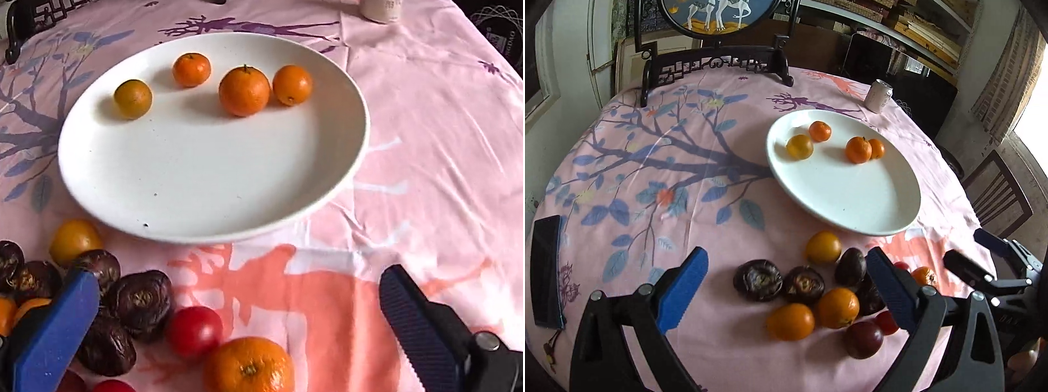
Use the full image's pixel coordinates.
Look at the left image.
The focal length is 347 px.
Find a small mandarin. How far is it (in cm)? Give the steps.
Position in the image: (190, 69)
Edges: (172, 70), (211, 70)
Apparent size = 211 − 172 = 39 px
True size ≈ 3.8 cm
Depth = focal length × true size / apparent size = 347 × 3.8 / 39 = 33.8 cm
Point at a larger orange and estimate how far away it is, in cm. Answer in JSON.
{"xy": [244, 90], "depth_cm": 28.1}
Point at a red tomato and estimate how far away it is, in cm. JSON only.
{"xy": [192, 332], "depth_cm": 16.8}
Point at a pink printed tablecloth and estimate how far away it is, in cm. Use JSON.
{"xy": [442, 154], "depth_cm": 26.0}
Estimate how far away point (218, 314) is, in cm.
19.7
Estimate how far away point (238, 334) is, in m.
0.188
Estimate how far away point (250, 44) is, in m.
0.351
